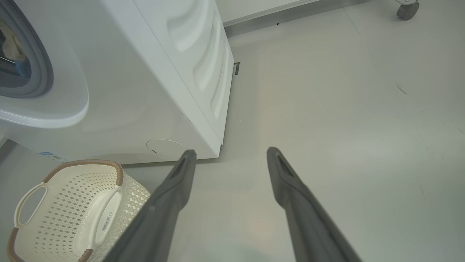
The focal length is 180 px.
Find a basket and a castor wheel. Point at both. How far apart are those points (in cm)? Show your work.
Basket: at (65, 203), depth ≈ 47.2 cm
Castor wheel: at (407, 9), depth ≈ 56.3 cm
Offset across the image ≈ 122.4 cm
Depth offset = 56.3 − 47.2 = 9.1 cm
Straight-line distance = √(offset across the image² + depth offset²) = √(122.4² + 9.1²) = 122.7 cm
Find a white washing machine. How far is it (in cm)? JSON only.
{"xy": [145, 73], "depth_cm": 25.0}
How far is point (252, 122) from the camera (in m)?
0.518
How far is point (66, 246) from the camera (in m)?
0.447
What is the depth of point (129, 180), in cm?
39.1
